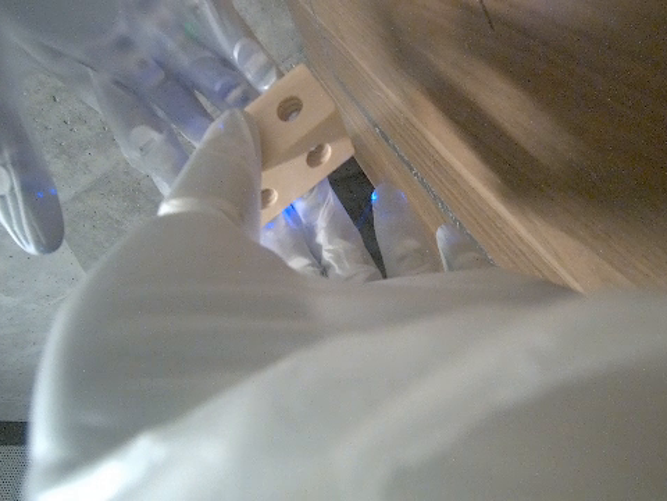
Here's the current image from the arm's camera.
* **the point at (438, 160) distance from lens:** 28 cm.
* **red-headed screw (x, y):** Not in this picture.
